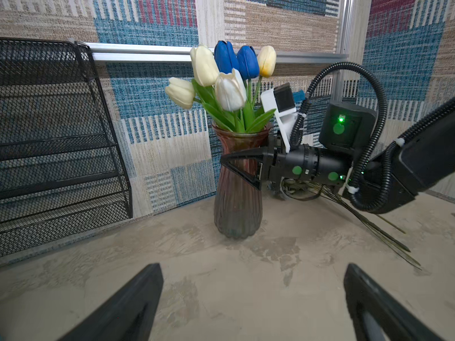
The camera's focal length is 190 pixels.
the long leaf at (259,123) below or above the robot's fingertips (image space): Above
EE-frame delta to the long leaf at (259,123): Right by 1.0 cm, up by 0.8 cm, forward by 23.1 cm
